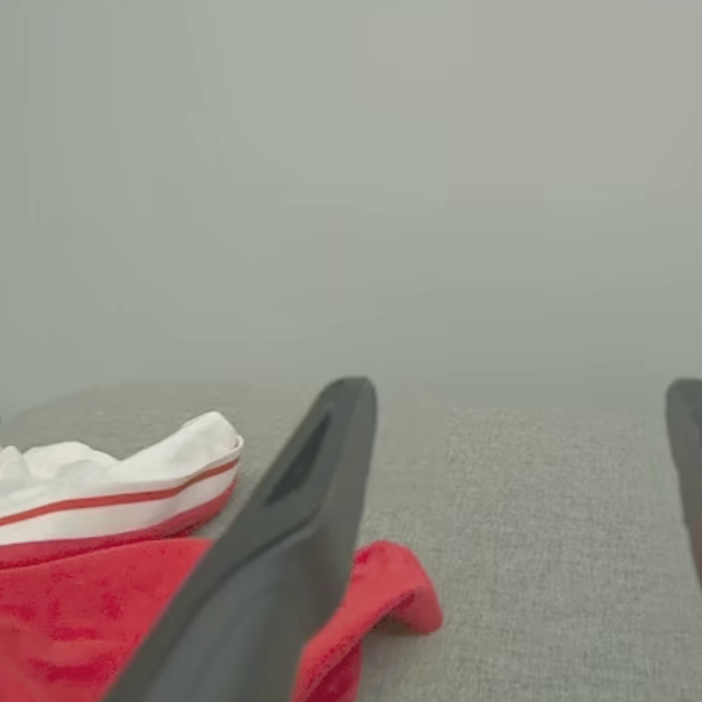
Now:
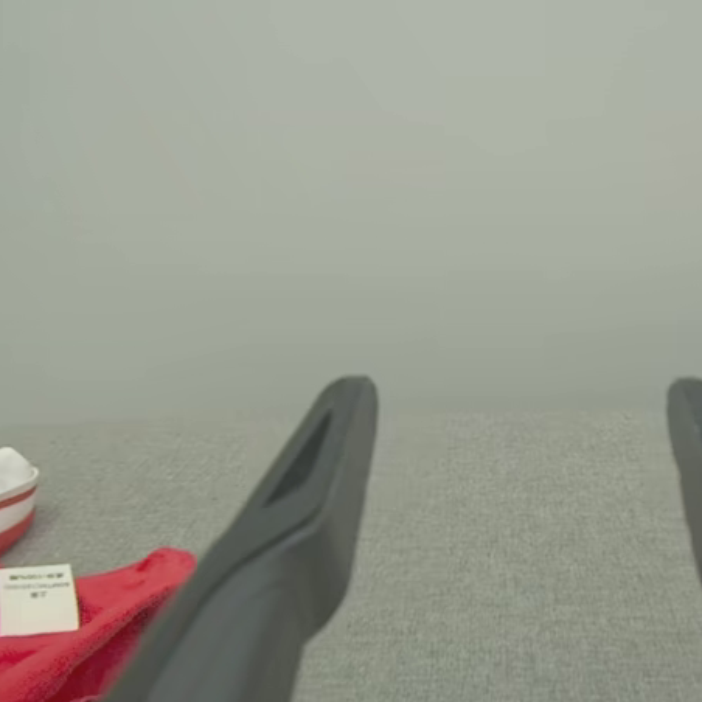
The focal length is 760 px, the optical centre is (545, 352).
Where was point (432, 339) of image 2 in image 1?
[589, 328]
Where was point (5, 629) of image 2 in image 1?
hidden
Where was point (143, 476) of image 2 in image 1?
hidden
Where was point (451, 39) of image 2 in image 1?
[652, 14]
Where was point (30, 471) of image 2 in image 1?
[235, 439]
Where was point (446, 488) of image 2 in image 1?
[661, 504]
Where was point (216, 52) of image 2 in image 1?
[407, 14]
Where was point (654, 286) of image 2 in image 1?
out of view
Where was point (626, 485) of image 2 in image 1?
out of view
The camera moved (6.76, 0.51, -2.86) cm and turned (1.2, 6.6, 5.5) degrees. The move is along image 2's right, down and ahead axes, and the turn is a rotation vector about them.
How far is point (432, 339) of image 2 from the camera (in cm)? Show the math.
In image 1: (589, 328)
Lens distortion: small
Corrected for the turn = (589, 328) rotated by (-1.2, -6.6, -5.5) degrees = (500, 344)
Shift in x = 500 - 432 = 68 px
Pixels from centre = 500 - 545 = -45 px
Depth = (focal length * move right - pixels from centre * move ahead) / shift = (760 * 6.76 - (-45) * (-2.86)) / 68 = (5137.6 - 128.7) / 68 = 5008.9 / 68 = 73.7 cm
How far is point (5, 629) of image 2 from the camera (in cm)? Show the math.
In image 1: hidden, so can't triangulate
Depth by eye ~ 25.9 cm
